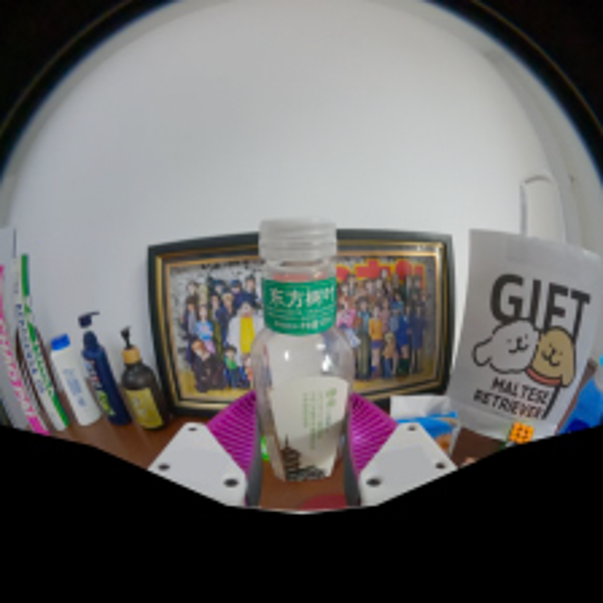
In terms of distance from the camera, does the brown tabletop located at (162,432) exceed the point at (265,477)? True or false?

true

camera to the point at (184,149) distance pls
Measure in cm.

roughly 39 cm

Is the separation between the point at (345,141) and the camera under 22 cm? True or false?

false

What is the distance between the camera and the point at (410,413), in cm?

roughly 27 cm

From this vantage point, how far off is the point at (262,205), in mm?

roughly 431 mm

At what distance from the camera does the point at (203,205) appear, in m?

roughly 0.42 m

